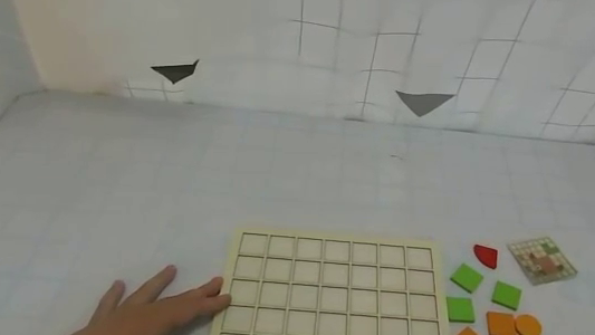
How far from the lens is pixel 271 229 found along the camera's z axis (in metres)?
0.577

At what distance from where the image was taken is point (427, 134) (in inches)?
27.84

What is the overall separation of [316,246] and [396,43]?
270 mm

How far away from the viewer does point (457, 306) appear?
0.525 meters

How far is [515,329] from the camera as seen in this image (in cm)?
50.9

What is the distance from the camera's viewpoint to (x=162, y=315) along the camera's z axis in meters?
0.468

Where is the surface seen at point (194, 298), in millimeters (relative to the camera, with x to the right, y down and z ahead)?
(-93, 132, 505)

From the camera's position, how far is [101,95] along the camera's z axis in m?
0.732

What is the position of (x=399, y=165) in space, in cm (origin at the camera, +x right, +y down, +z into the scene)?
(12.8, -0.3, 66.1)

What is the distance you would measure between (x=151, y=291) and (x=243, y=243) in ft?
0.336

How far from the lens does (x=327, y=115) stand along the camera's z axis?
710 mm

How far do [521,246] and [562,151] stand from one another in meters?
0.206

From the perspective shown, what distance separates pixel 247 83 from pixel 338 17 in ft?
0.541

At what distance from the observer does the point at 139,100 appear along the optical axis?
0.725 metres

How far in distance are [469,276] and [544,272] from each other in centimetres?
8.5

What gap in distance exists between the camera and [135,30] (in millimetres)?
619

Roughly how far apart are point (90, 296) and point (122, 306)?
0.036 meters

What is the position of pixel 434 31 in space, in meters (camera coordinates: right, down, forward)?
(0.155, -0.170, 0.581)
